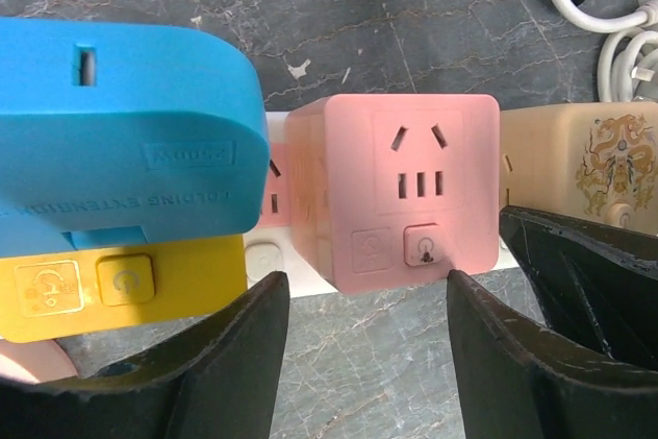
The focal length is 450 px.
Q1. To bring the yellow plug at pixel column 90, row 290 and the gripper together by moving only the gripper, which way should it go in the camera view: right or left?
A1. left

Q2. Does the left side of the frame lie nearer to the yellow plug than the right side does?
A2. yes

Q3. If a scanner read this picture from top to bottom, which of the blue adapter or the yellow plug would get scanned first?
A3. the blue adapter

Q4. If the frame stays fixed, which way must the picture move to put the blue adapter in the centre, left or right?
A4. right

